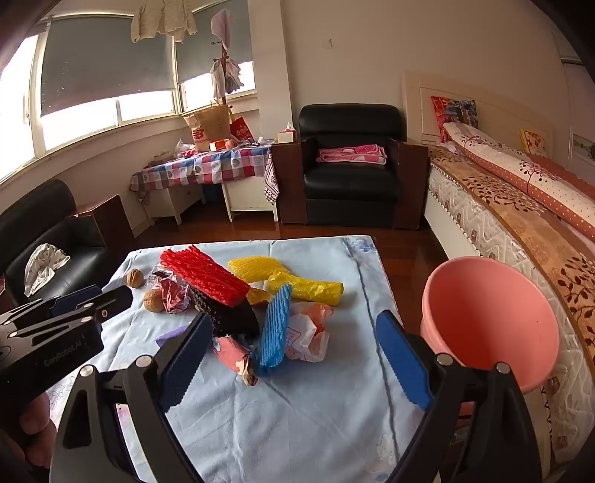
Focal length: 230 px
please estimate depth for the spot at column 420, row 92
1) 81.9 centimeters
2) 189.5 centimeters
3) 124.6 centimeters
3) 124.6 centimeters
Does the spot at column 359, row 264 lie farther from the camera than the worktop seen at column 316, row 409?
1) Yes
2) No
1) Yes
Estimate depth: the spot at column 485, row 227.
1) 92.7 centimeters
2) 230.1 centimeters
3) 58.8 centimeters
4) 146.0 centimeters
3) 58.8 centimeters
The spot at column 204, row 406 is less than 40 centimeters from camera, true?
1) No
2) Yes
2) Yes
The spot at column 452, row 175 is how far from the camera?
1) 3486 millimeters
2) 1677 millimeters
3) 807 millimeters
3) 807 millimeters
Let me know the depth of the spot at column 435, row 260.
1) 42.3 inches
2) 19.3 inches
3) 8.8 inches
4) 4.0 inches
1) 42.3 inches
